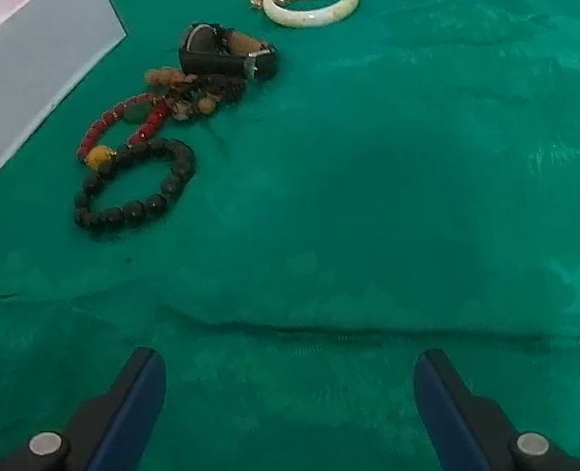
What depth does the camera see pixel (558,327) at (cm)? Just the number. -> 14.3
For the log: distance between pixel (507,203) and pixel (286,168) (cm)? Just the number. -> 10.8
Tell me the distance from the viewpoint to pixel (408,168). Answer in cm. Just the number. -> 20.5
